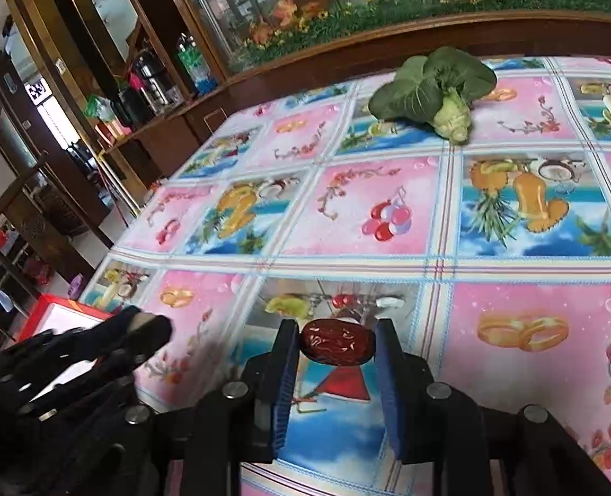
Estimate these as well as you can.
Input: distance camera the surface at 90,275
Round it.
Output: approximately 108 cm
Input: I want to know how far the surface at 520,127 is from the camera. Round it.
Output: approximately 26 cm
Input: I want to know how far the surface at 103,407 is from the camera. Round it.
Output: approximately 10 cm
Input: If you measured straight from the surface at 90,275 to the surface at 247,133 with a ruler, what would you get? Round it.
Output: approximately 98 cm
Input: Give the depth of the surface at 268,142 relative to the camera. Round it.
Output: approximately 46 cm
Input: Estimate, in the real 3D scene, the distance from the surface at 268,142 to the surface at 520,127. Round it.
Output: approximately 34 cm
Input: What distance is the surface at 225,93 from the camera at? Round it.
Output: approximately 134 cm
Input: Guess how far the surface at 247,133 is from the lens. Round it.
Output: approximately 52 cm
